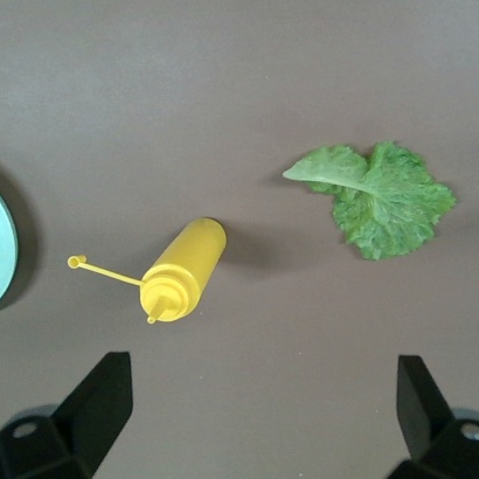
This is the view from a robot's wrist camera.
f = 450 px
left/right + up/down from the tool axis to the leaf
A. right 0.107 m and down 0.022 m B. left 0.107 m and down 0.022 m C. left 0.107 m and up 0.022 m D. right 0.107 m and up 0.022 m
D.
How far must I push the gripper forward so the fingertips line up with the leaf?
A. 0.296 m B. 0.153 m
A.
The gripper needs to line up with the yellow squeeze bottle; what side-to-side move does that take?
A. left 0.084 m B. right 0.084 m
A.
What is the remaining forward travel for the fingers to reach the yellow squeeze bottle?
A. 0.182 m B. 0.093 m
A.
